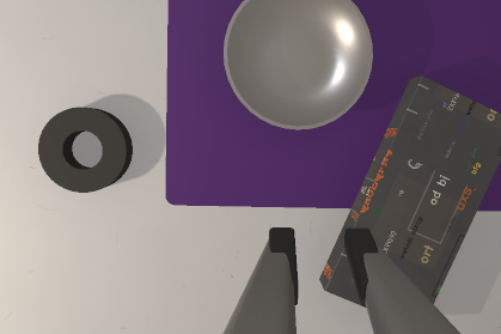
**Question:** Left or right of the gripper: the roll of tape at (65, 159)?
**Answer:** Left

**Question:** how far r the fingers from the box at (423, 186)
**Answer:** 24.3 cm

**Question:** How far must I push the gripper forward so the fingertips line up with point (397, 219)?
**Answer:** 20.0 cm

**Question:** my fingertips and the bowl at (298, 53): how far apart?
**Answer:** 25.4 cm

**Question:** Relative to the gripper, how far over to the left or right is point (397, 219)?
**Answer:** Right: 8.7 cm

